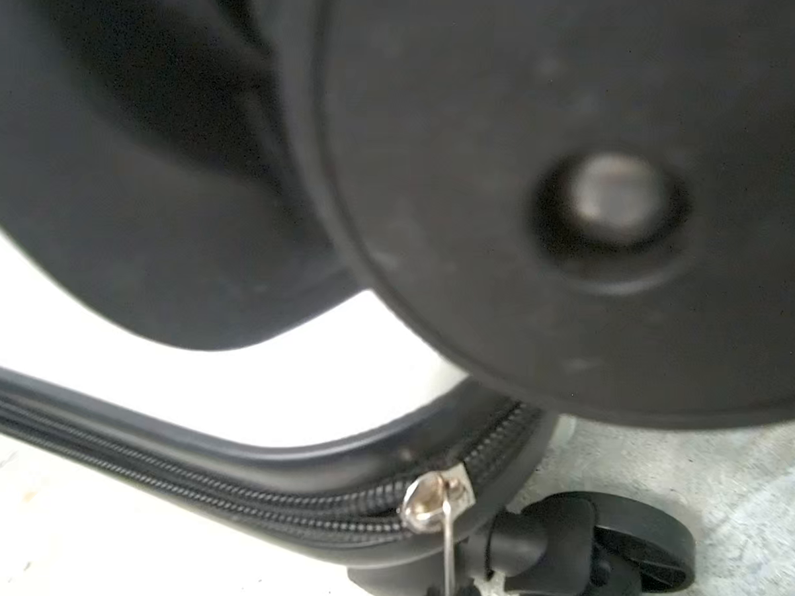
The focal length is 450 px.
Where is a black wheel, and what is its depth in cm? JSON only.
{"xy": [635, 529], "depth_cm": 16.3}
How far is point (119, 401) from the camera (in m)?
0.11
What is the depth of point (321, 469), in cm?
9.9
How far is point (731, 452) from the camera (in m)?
0.21
